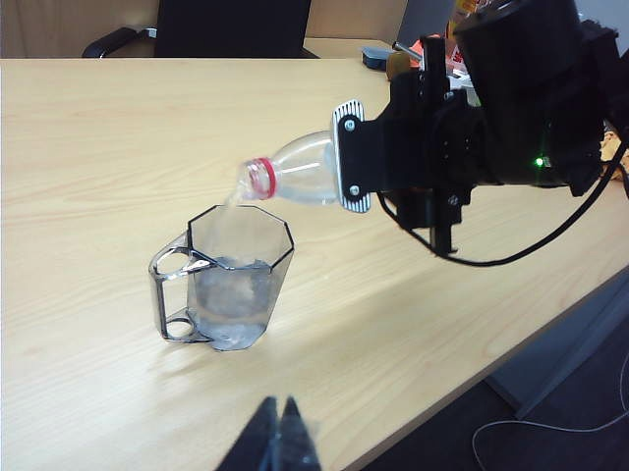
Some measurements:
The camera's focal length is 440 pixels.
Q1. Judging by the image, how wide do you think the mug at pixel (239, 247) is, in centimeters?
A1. Looks like 9.5 cm.

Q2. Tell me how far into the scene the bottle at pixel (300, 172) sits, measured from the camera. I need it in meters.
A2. 0.340 m.

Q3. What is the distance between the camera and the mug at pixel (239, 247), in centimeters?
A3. Close to 37.4 cm.

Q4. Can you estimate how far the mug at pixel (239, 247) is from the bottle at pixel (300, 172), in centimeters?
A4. Somewhere around 8.6 cm.

